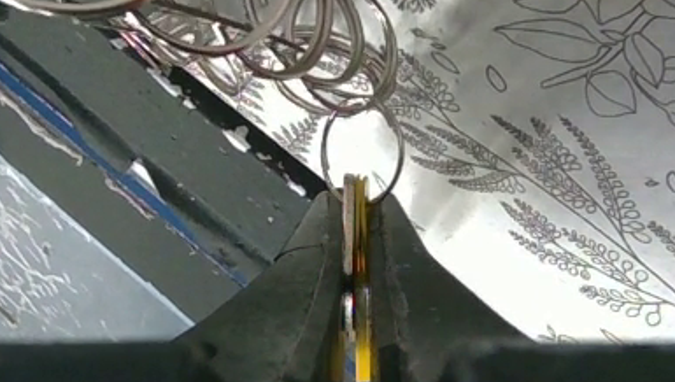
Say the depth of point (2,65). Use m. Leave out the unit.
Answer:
0.254
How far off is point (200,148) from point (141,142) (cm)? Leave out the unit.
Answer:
3.1
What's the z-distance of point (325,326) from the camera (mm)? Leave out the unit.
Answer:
84
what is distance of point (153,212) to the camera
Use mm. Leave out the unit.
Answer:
251
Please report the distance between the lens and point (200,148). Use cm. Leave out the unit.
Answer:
21.1
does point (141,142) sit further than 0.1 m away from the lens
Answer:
yes
